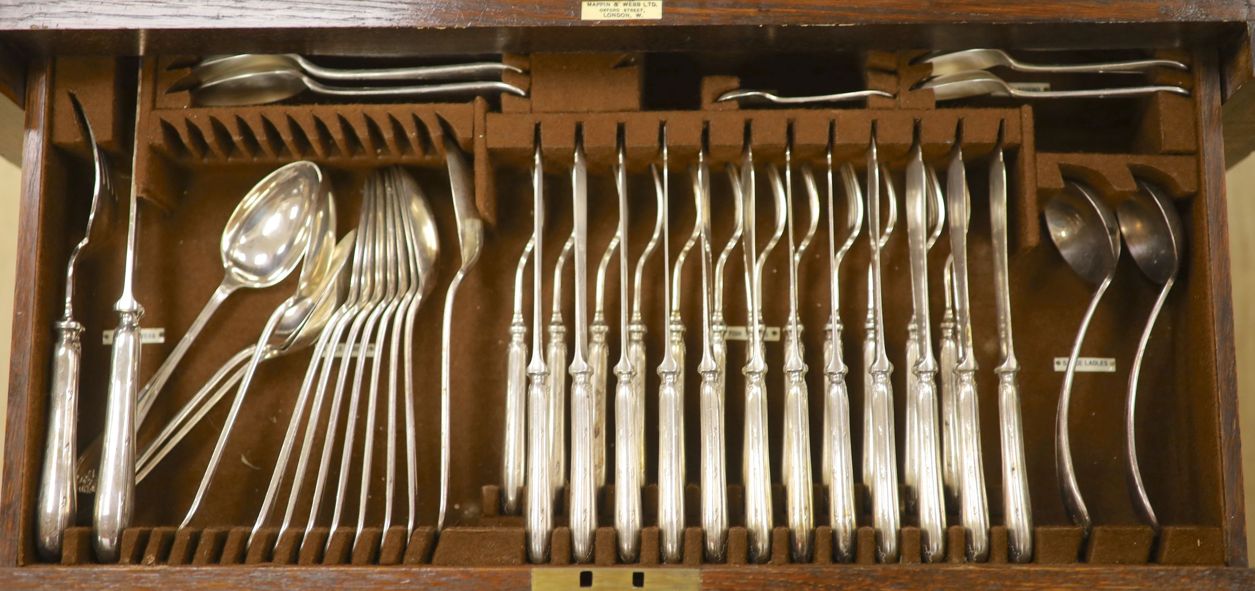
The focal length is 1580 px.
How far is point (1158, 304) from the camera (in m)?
0.81
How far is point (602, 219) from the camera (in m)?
0.85
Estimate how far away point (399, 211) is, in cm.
84.4
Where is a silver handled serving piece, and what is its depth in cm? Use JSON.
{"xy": [122, 390], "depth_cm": 78.7}
